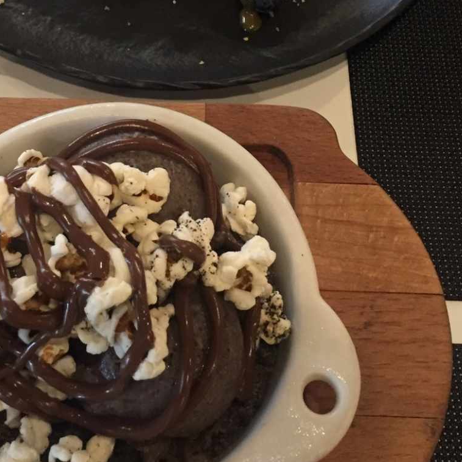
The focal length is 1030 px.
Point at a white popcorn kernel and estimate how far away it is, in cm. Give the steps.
Location: (158, 345)
Endpoints: (147, 378), (168, 303)
Span in the image = sqrt((168 - 147)**2 + (378 - 303)**2) = 78 px
Real span ~ 2.6 cm
Depth = focal length * real span / span in the image = 1030 * 2.6 / 78 = 34.3 cm
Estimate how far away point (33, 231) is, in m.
0.350
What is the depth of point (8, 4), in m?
0.499
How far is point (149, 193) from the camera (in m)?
0.363
